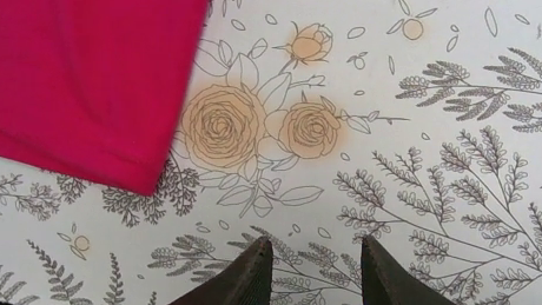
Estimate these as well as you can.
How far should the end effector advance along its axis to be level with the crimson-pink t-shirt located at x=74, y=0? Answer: 12.1 cm
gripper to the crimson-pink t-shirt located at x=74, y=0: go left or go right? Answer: left
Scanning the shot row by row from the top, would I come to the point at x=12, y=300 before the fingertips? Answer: no
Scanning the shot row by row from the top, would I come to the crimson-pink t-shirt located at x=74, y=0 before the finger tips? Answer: yes
